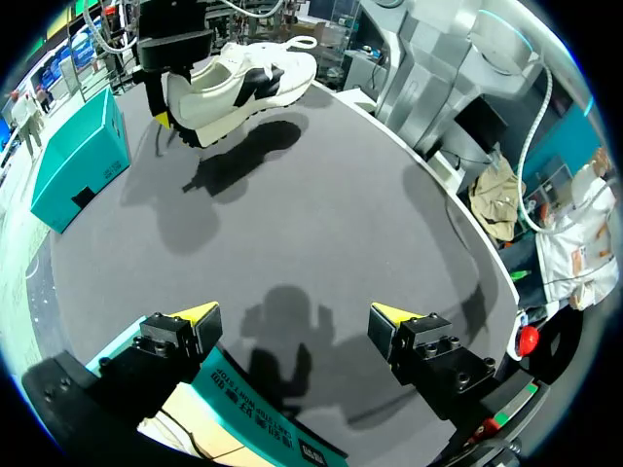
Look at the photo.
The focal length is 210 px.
(1) So how far away from us is the spot at x=452, y=150 in this picture?
A) 87 centimetres
B) 44 centimetres
C) 22 centimetres
Solution: A) 87 centimetres
(2) Judging from the image, how far is the spot at x=343, y=312 from the spot at x=196, y=340?
A) 16 centimetres
B) 45 centimetres
C) 27 centimetres
D) 76 centimetres
Solution: C) 27 centimetres
(3) How far is the spot at x=469, y=165 from where the picture was taken?
A) 83 centimetres
B) 48 centimetres
C) 145 centimetres
D) 252 centimetres
Solution: A) 83 centimetres
(4) is the spot at x=296, y=297 behind the spot at x=196, y=340 depth-wise
A) Yes
B) No
Solution: A) Yes
(5) Would the spot at x=388, y=221 be more than 70 centimetres from the camera in this shot?
A) Yes
B) No
Solution: B) No
(6) From the camera's point of view, is the spot at x=343, y=312 or the spot at x=356, y=237 farther away?
A) the spot at x=343, y=312
B) the spot at x=356, y=237
Solution: B) the spot at x=356, y=237
(7) Now find how far the spot at x=388, y=221 is from the spot at x=469, y=165.
A) 94 centimetres
B) 237 centimetres
C) 150 centimetres
D) 376 centimetres
Solution: A) 94 centimetres
